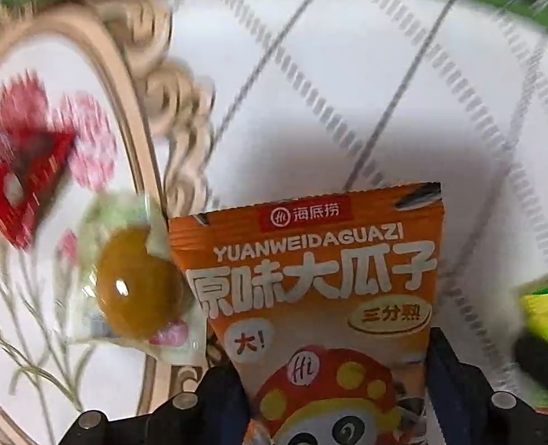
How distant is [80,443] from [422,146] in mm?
146

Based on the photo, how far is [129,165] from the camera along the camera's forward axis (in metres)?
0.124

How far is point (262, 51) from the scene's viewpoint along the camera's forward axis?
0.124m

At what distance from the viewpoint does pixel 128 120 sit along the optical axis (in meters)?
0.125

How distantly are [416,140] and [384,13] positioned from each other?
0.197 ft

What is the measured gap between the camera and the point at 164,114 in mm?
124

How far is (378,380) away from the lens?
0.298ft

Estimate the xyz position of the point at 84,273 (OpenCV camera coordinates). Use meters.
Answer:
(-0.078, 0.019, 0.124)

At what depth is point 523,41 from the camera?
0.124 metres

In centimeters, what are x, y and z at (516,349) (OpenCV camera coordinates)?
(10.5, 5.6, 11.6)

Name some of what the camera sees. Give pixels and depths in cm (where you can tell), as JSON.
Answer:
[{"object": "red triangular packet", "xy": [12, 179]}, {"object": "orange sunflower-seed packet", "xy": [318, 313], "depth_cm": 8.4}, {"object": "wrapped amber sweet", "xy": [134, 296], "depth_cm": 12.1}]

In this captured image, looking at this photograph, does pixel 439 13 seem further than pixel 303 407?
Yes

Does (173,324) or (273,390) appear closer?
(273,390)

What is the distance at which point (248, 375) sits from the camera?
90 millimetres

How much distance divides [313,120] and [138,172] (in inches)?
2.71

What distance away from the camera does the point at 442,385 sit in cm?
8.1

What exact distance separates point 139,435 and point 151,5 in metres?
0.160

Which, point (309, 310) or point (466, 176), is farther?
point (466, 176)
